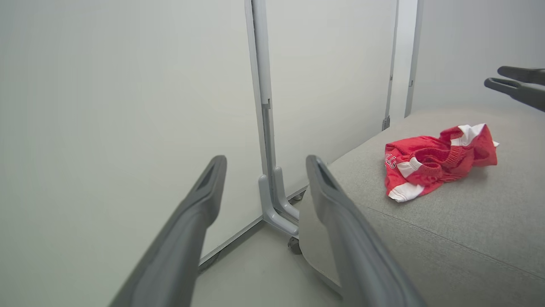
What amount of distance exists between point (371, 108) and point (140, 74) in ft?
4.18

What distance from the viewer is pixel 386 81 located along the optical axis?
4.560 ft

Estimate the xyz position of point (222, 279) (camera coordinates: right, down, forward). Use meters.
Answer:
(-0.157, 0.414, 0.635)

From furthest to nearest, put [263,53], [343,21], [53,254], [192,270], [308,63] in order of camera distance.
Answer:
[343,21] > [308,63] > [263,53] > [53,254] > [192,270]

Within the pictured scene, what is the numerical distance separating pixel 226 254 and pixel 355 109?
0.96 m

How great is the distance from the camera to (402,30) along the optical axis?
1297mm

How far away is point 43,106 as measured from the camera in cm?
33.6

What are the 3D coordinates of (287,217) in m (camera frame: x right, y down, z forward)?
(0.056, 0.280, 0.809)

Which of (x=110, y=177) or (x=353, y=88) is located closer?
(x=110, y=177)

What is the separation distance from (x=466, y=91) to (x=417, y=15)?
1.762 ft

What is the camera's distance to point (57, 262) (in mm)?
384

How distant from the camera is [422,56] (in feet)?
4.13

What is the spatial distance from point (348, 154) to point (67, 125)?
656 millimetres

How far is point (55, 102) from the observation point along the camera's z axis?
0.34 m

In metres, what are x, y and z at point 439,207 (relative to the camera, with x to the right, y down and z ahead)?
(0.288, 0.106, 0.349)

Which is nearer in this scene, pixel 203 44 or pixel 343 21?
pixel 203 44

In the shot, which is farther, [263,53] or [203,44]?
[263,53]

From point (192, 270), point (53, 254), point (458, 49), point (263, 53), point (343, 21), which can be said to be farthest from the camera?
point (458, 49)

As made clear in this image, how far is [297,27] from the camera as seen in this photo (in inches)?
28.56

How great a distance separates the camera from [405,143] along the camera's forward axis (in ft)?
1.53

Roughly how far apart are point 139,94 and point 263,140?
390mm

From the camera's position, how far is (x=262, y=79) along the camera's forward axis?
66.5cm

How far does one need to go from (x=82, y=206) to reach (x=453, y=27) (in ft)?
5.59
